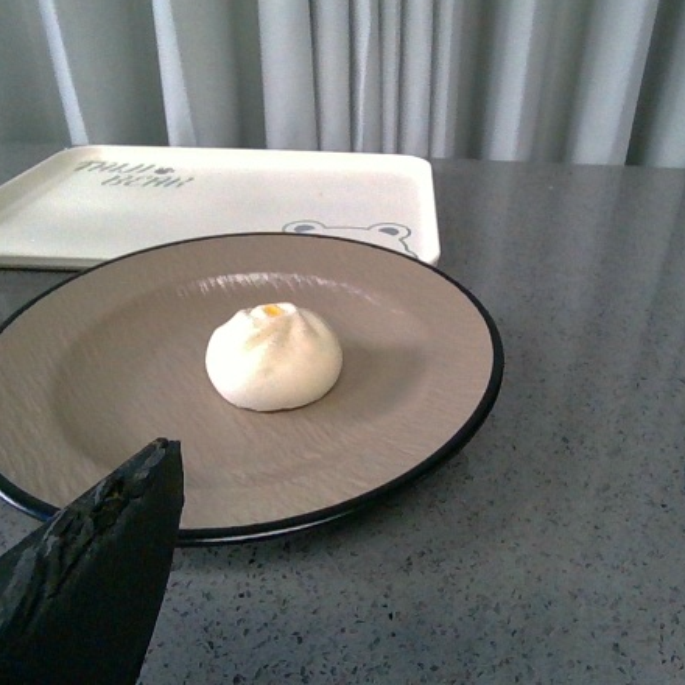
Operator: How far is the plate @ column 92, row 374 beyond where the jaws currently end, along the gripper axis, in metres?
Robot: about 0.152 m
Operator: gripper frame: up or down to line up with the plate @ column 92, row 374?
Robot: down
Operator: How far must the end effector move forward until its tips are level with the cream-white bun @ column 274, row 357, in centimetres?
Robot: about 13.7 cm
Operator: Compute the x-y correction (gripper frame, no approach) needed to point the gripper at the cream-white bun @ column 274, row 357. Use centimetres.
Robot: 4.8 cm to the left; 7.1 cm down
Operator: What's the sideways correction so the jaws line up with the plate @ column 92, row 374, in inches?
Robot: 5.3 in to the left
